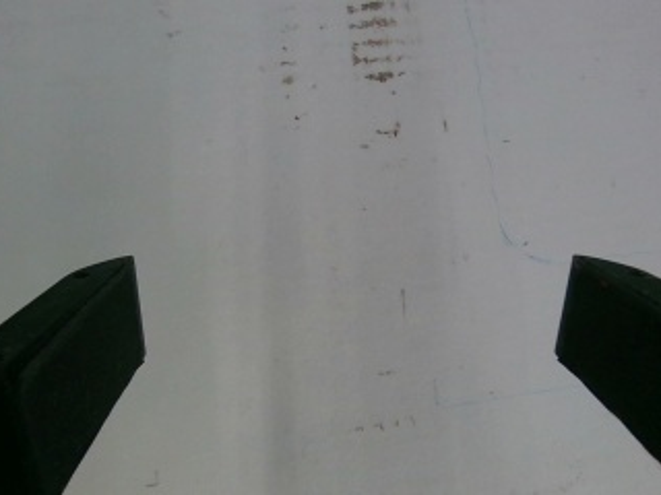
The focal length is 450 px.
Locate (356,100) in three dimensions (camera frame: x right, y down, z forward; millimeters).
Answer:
(15, -85, 260)

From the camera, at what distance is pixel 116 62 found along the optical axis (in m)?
0.24

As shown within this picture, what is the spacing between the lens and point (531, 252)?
10.63 inches

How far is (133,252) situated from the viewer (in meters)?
0.23

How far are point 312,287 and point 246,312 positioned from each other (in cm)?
3.8

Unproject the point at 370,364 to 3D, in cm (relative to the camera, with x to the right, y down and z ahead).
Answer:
(2.2, 6.3, 24.4)

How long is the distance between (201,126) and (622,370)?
0.22m

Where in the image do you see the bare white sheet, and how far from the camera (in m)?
(286, 256), 0.242 m

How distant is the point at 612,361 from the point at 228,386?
0.613 feet

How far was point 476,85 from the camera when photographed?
0.28m

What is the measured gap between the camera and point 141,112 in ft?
0.78

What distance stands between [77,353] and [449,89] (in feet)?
0.84

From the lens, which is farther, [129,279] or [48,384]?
[129,279]

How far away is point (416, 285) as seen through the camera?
25.4cm

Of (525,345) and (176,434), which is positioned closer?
(176,434)

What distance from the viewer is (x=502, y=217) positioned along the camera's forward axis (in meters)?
0.27

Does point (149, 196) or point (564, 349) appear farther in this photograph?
point (149, 196)

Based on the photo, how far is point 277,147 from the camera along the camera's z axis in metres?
0.25
